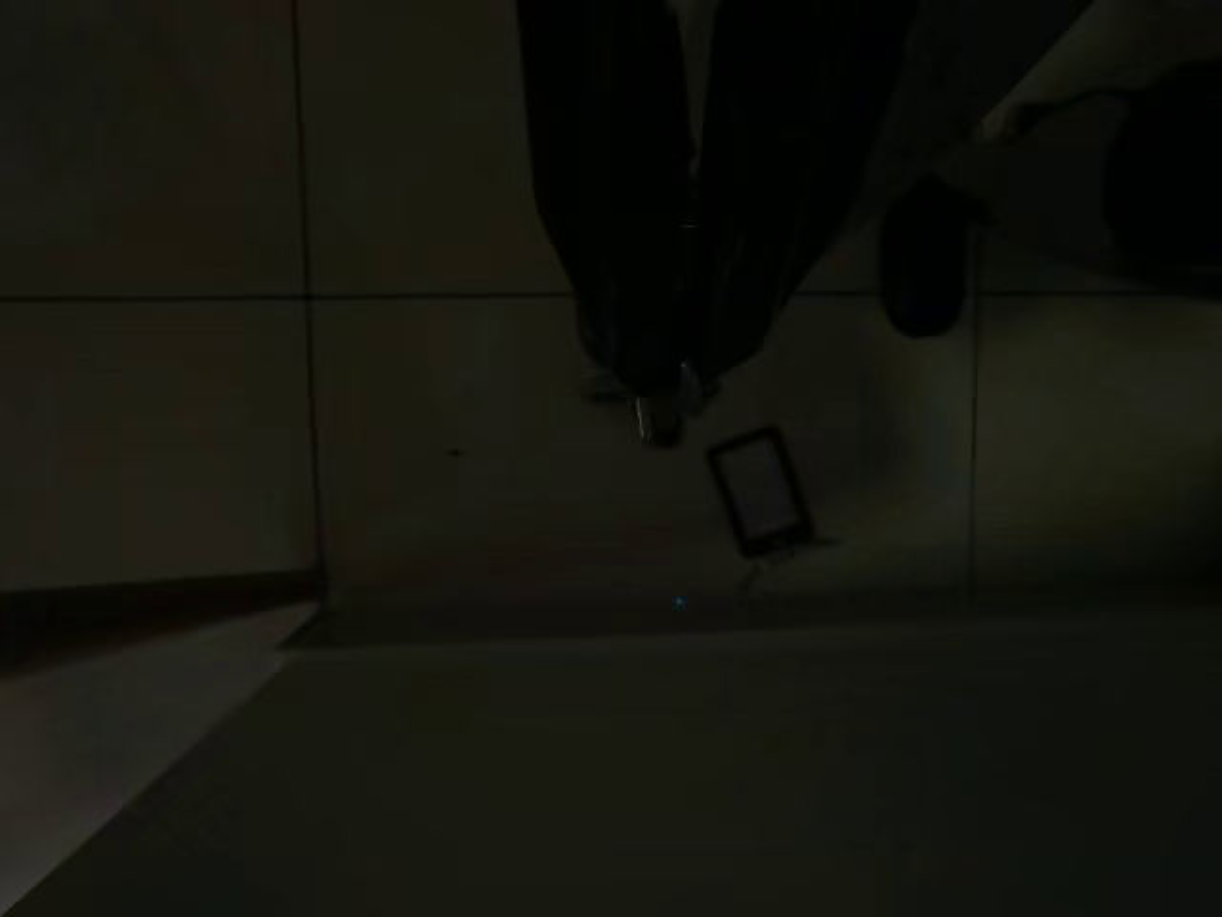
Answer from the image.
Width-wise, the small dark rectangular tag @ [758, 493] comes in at 66 millimeters.
